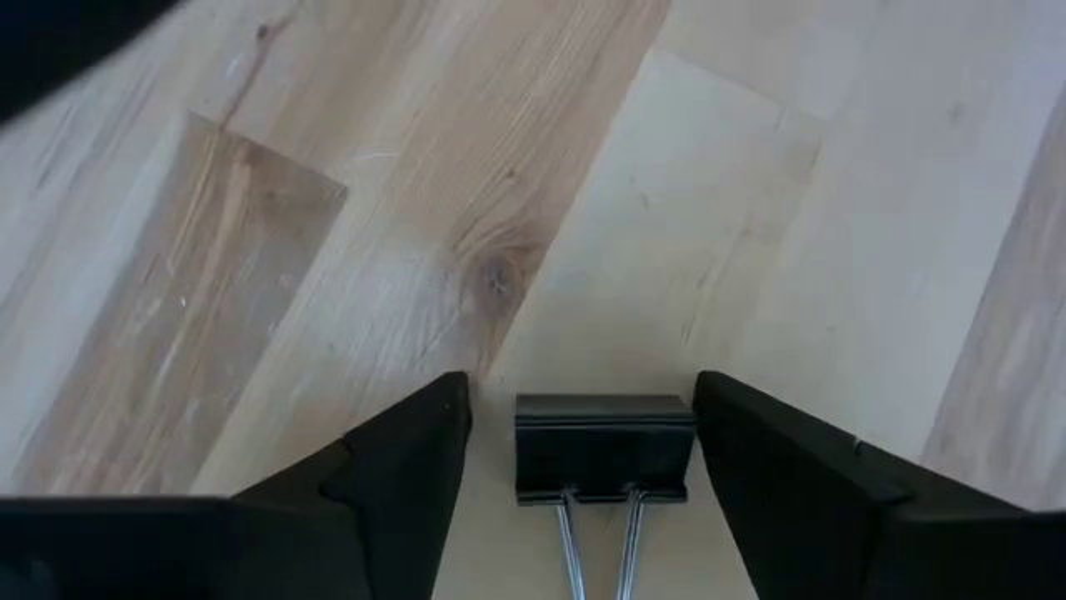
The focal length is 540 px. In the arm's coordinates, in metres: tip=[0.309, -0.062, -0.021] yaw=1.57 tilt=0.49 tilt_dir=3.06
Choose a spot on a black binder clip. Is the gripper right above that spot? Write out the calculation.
Black binder clip: at (603, 442)
Where the gripper would land: (587, 399)
Error right in the image: about 0.001 m
Error up in the image: about -0.007 m
Image right, in the arm's axes = (cos(yaw), sin(yaw)) = (cos(1.57), sin(1.57)) = (0.001, 1.000)
Image up, in the arm's axes = (-sin(yaw), cos(yaw)) = (-1.000, 0.001)
Move = error right * image right + error up * image up = 0.001 * (0.001, 1.000) + (-0.007) * (-1.000, 0.001) = (0.007, 0.001) m
Goal = tip + move = (0.309, -0.062) + (0.007, 0.001) = (0.316, -0.061) m
Length of the move = sqrt(0.007^2 + 0.001^2) = 0.007 m
Lined up (within 0.02 m)? 0.007 < 0.02, so yes
